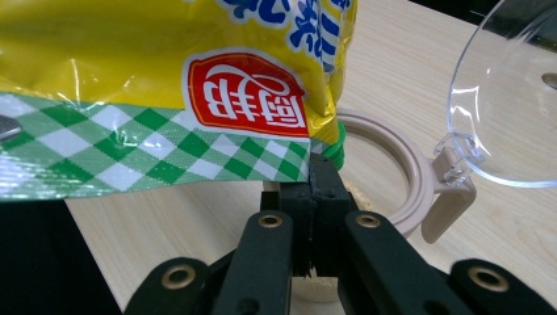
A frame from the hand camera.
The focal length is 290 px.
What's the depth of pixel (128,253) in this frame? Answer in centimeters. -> Approximately 19.3 cm
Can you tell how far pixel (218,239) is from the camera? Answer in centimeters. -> Approximately 20.3 cm
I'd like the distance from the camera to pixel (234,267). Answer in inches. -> Approximately 2.3 in
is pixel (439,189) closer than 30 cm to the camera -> Yes
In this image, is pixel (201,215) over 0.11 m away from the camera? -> Yes
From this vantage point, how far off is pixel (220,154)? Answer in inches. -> Approximately 3.1 in
